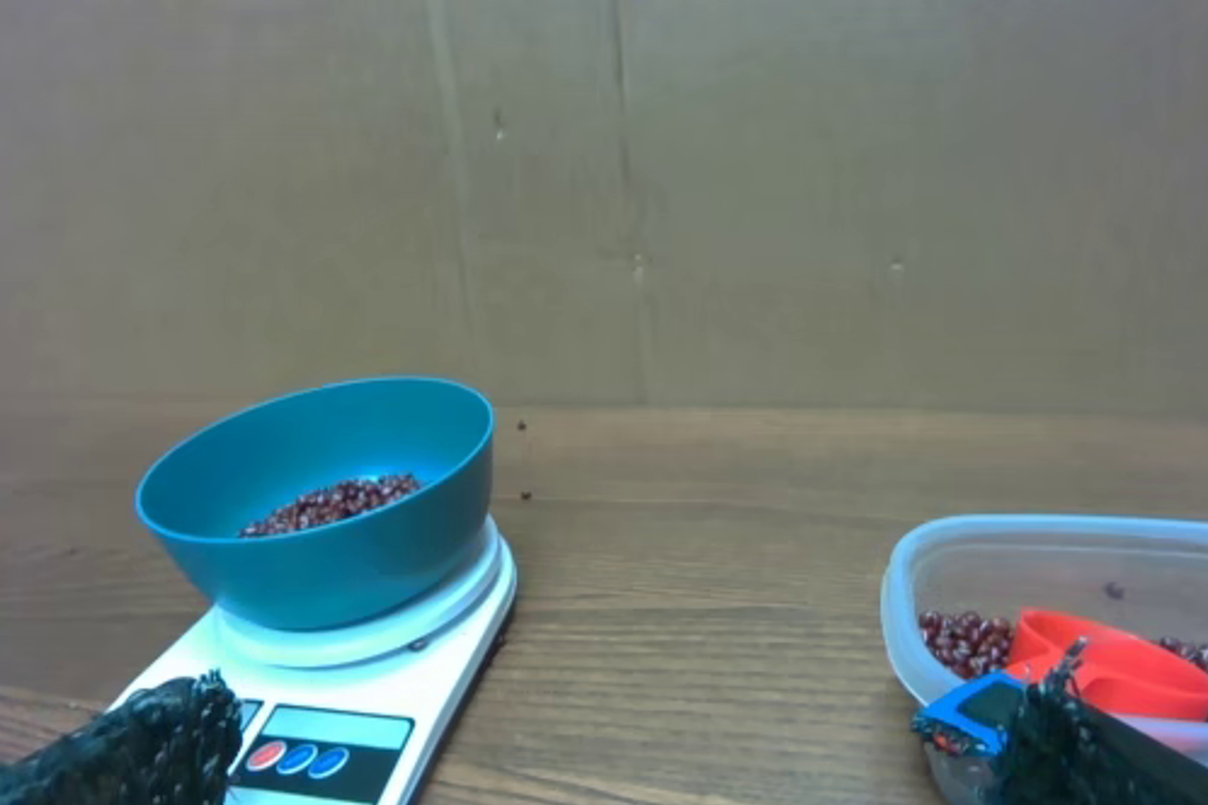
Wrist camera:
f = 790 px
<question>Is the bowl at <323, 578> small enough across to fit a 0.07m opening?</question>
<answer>No</answer>
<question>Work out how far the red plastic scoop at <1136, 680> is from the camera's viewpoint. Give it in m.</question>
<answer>0.28m</answer>
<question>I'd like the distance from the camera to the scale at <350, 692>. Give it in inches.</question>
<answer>13in</answer>
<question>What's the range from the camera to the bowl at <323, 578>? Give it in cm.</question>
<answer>32cm</answer>
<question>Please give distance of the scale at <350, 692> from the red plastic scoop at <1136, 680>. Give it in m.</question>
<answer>0.31m</answer>
